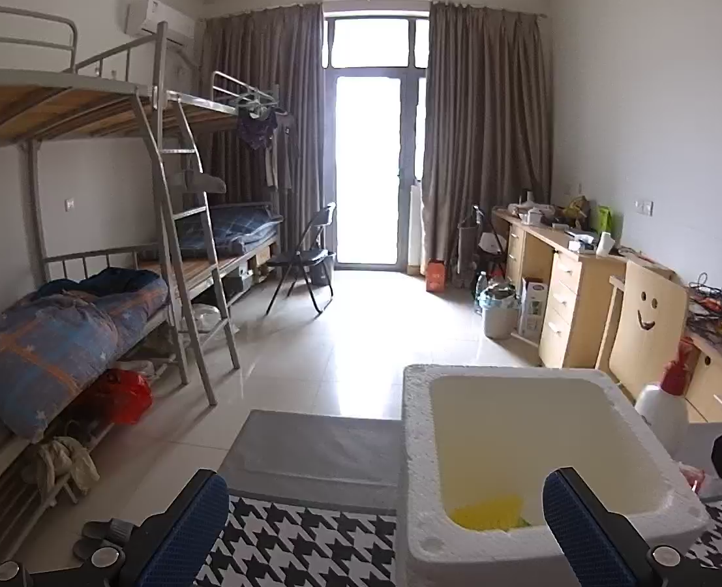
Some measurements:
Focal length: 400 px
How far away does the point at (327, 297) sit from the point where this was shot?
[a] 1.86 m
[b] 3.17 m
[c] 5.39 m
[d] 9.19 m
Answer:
[b]
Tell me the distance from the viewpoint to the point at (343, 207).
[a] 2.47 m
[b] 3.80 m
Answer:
[b]
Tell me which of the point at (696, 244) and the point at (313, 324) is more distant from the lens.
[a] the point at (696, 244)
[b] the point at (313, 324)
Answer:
[b]
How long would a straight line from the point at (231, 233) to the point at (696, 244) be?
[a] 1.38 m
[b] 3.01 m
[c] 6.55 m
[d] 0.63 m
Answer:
[b]
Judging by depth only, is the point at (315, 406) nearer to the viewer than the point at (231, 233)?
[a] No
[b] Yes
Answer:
[b]
